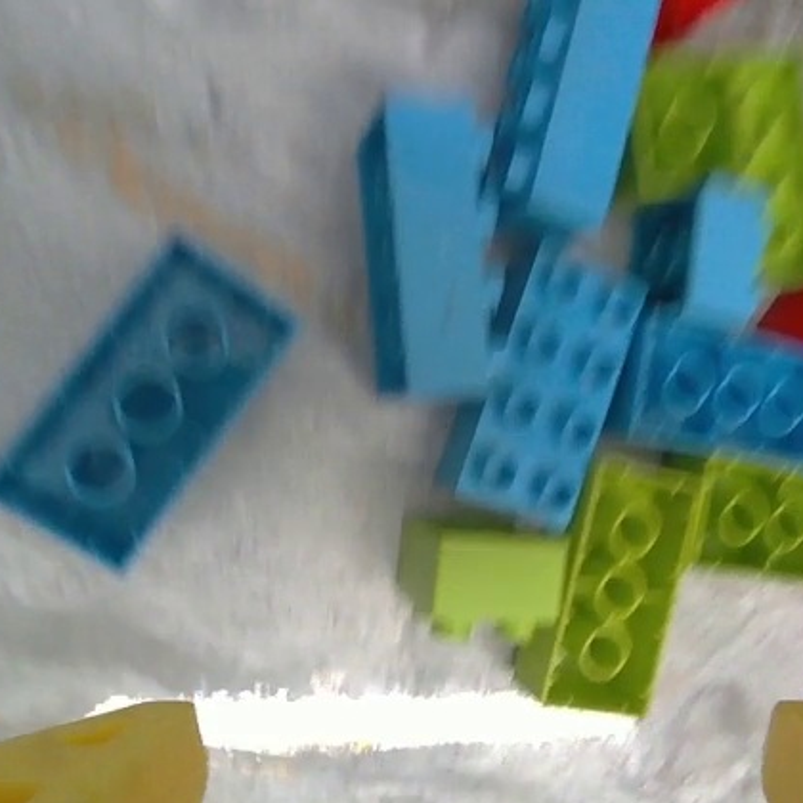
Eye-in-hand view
Exchanging the light blue brick at 702,390 with the light blue lego at 434,291, does the light blue brick at 702,390 travel toward the image's right or left side?
Answer:
Left
If a detector's box for the light blue lego at 434,291 landed squarely on the light blue brick at 702,390, is the box displaced to the right or left of where it belongs?
Answer:
Right
